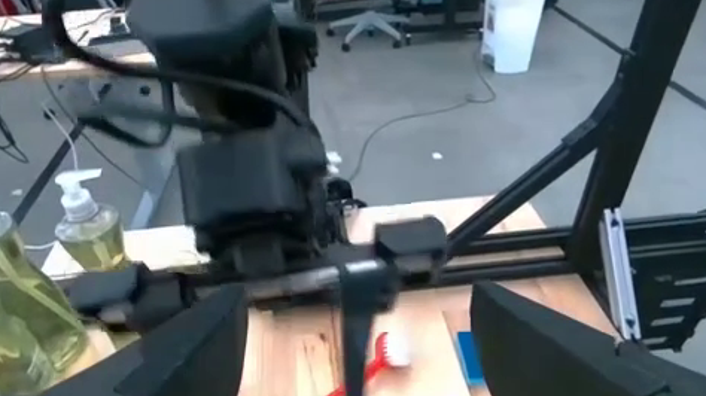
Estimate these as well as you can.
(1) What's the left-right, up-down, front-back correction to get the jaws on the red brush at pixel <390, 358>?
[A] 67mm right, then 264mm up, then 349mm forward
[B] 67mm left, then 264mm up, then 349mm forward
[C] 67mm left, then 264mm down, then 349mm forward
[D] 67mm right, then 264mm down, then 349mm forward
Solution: D
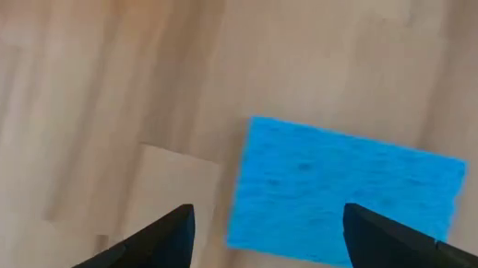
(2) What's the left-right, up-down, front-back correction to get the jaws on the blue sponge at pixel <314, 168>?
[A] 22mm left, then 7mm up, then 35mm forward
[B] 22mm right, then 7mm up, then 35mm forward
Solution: B
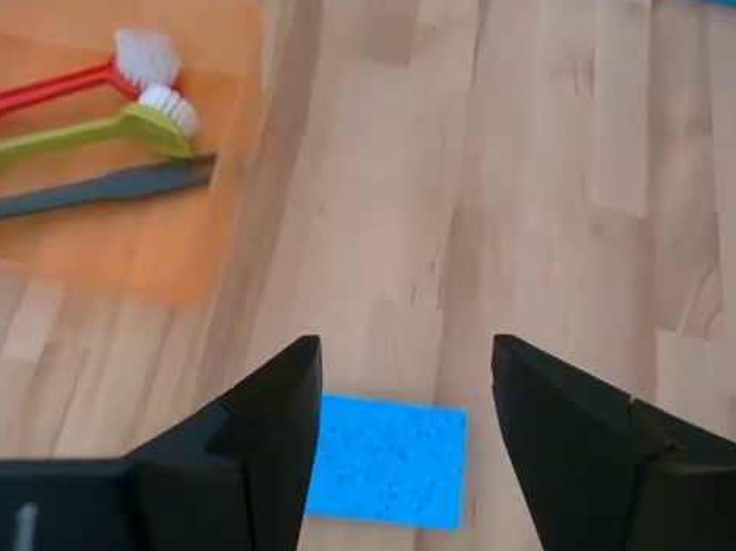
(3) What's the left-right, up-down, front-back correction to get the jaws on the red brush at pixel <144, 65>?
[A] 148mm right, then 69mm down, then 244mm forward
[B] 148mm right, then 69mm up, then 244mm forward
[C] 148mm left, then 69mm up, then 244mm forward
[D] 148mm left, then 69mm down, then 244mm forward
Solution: C
